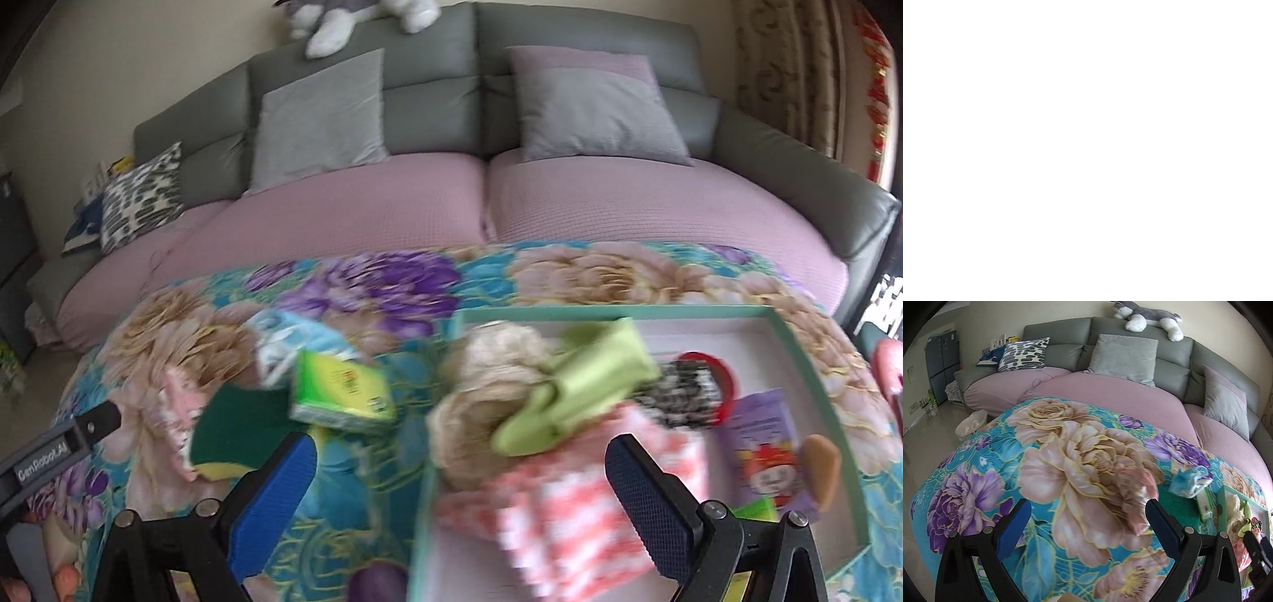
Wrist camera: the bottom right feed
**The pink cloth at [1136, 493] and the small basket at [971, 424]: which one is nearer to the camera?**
Of the small basket at [971, 424] and the pink cloth at [1136, 493], the one nearer the lens is the pink cloth.

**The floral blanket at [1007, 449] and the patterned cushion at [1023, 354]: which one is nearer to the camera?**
Of the patterned cushion at [1023, 354] and the floral blanket at [1007, 449], the one nearer the lens is the floral blanket.

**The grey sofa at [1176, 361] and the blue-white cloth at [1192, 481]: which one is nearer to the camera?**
Of the blue-white cloth at [1192, 481] and the grey sofa at [1176, 361], the one nearer the lens is the blue-white cloth.

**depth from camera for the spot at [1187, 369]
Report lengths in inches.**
Along the camera's viewing axis, the spot at [1187, 369] is 25.1 in out.

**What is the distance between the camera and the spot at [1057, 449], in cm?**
The spot at [1057, 449] lies at roughly 26.5 cm from the camera.

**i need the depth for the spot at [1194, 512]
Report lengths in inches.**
The camera is separated from the spot at [1194, 512] by 6.4 in.

